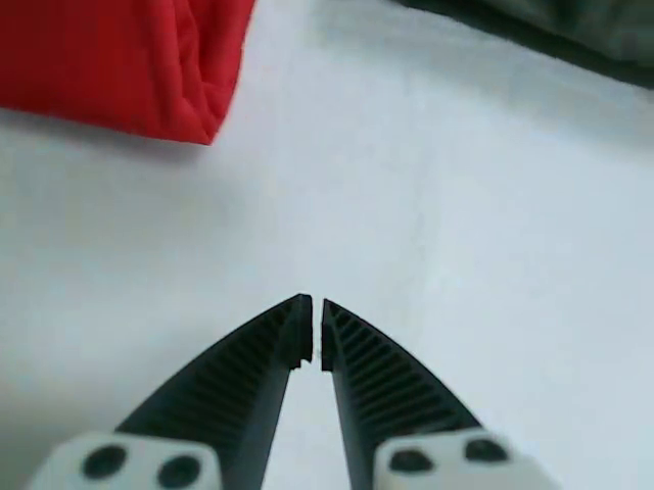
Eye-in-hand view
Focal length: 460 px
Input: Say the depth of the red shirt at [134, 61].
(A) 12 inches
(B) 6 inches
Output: (B)
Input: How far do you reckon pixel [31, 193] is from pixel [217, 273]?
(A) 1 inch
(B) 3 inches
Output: (B)
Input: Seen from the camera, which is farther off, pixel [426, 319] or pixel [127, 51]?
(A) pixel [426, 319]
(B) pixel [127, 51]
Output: (A)
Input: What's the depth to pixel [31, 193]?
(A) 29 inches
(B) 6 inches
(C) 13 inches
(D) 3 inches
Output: (B)
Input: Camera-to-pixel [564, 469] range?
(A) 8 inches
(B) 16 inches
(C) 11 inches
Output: (A)
